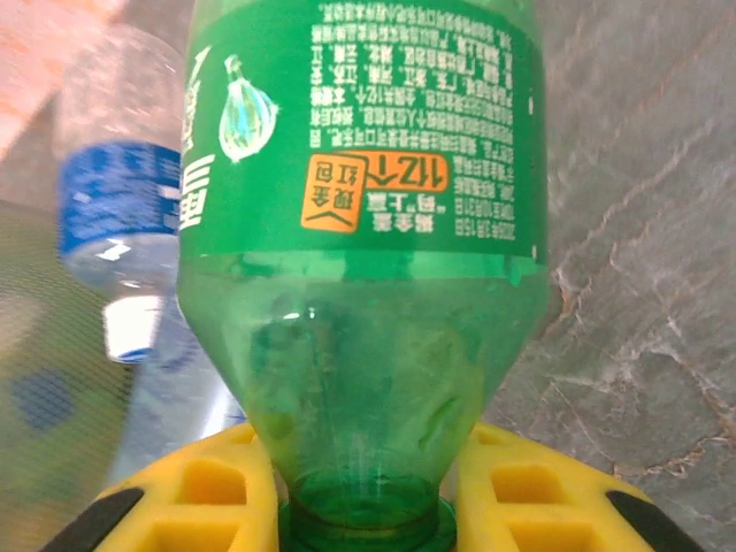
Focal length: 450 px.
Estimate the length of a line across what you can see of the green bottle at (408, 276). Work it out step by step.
True span ≈ 6.0 cm
Edge pixels: (177, 276), (547, 276)
Span in the image = 547 − 177 = 370 px
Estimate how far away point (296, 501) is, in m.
0.068
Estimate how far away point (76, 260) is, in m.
0.183
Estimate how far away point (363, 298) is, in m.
0.060
